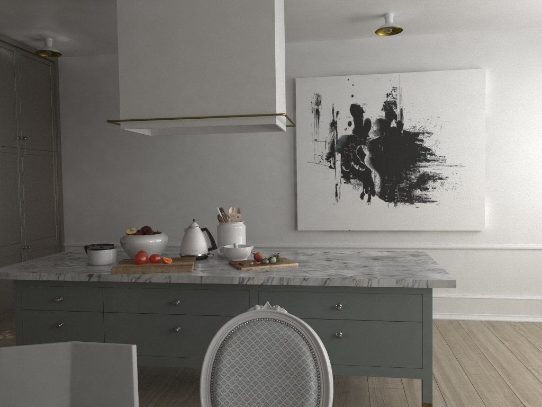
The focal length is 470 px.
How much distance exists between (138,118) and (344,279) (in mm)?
1460

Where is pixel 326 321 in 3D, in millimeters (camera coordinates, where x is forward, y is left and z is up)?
(2268, -270, -571)

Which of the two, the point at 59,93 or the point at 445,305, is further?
the point at 59,93

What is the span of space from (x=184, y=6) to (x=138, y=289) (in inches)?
60.9

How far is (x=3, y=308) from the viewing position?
148 inches

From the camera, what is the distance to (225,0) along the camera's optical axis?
2.55m

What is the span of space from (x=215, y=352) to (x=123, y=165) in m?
3.43

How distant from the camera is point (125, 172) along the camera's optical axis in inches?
172

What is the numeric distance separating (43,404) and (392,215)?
10.5ft

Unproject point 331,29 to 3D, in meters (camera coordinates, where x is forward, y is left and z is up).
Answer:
(3.74, -0.48, 1.38)

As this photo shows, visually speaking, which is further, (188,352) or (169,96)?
(169,96)

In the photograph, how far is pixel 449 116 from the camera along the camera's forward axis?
386 cm

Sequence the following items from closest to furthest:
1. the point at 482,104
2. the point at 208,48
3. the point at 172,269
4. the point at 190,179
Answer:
the point at 172,269, the point at 208,48, the point at 482,104, the point at 190,179

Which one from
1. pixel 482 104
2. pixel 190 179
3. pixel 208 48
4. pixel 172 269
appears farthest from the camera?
pixel 190 179

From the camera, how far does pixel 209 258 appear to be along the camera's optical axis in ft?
9.07

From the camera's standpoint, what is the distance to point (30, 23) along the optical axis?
137 inches

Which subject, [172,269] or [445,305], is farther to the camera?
[445,305]

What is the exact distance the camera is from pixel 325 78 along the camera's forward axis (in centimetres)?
401

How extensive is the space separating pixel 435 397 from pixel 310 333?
164 cm

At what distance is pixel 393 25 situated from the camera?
3.34m

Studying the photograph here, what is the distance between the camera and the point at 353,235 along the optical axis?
407cm

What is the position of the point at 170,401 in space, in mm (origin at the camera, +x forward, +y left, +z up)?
(2515, 538, -1062)

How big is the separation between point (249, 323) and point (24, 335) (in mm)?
1813
